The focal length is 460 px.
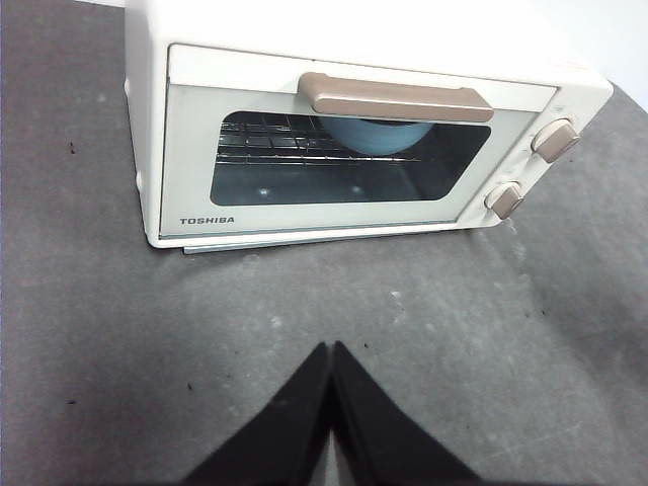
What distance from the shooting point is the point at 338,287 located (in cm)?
43.0

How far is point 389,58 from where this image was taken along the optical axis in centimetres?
28.9

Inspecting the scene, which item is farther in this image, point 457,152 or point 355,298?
point 355,298

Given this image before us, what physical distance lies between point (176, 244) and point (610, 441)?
41.6cm

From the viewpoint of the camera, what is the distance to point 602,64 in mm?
1040

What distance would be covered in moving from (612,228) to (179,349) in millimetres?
604

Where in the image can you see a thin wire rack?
(264,137)

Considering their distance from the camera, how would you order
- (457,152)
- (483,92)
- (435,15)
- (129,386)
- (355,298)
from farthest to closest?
(355,298) > (457,152) > (435,15) > (483,92) > (129,386)

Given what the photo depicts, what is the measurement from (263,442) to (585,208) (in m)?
0.705

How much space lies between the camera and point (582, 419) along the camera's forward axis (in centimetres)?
42.1

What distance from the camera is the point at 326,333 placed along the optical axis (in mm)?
394

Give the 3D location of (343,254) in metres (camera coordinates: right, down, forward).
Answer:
(0.012, 0.011, 0.459)

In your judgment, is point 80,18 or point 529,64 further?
point 80,18

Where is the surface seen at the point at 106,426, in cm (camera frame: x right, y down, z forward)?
(-14.4, 11.8, 29.7)

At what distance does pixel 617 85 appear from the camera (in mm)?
1075

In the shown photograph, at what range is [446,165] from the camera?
1.342 ft

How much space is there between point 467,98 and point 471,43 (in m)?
0.060

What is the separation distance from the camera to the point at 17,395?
29.2cm
